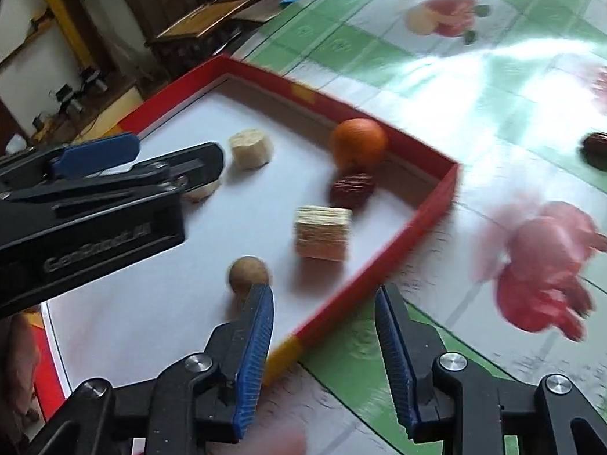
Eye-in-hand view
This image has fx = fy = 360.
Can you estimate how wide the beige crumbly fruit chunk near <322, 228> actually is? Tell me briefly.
Something like 0.027 m.
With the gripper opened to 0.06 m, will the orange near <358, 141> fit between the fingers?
yes
